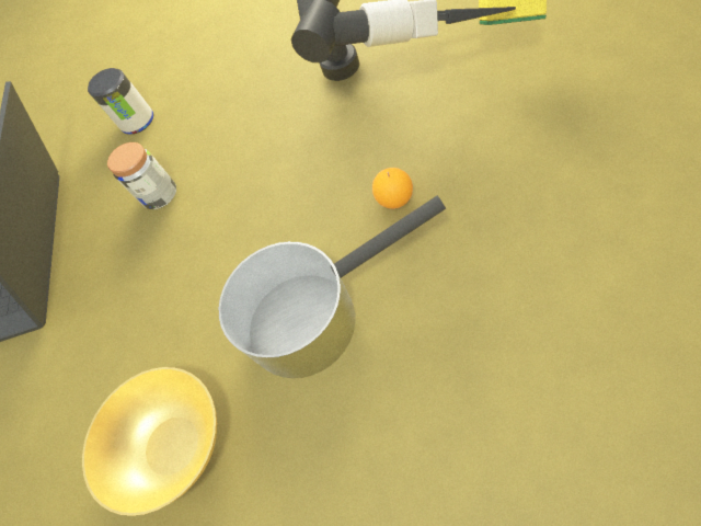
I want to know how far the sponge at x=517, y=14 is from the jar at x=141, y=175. 656 mm
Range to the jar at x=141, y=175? 921 mm
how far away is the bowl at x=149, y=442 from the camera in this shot 771 mm
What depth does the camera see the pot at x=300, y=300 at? 822 mm
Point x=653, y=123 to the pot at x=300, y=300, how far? 615 mm
